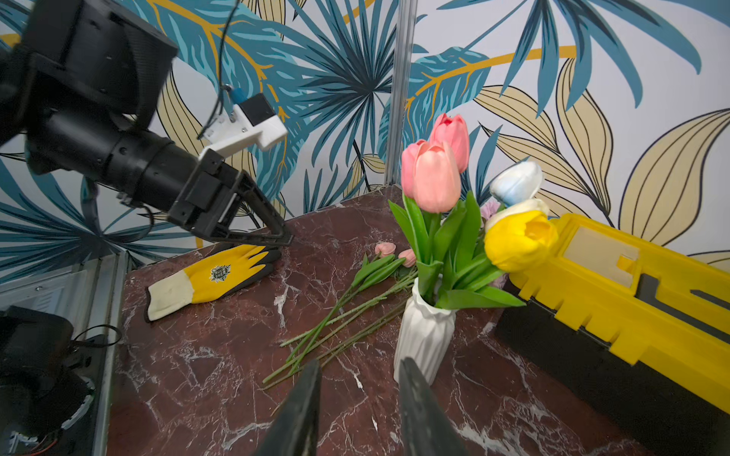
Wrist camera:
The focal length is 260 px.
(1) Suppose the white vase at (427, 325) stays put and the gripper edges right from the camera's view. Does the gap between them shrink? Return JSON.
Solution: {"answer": "yes"}
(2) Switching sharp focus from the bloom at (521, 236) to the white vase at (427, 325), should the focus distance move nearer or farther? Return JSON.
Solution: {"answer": "farther"}
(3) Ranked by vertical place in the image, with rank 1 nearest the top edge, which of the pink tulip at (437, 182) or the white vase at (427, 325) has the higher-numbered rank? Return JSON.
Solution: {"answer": "the white vase"}
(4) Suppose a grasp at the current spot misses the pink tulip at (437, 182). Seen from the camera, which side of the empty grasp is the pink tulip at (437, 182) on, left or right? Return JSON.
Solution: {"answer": "right"}
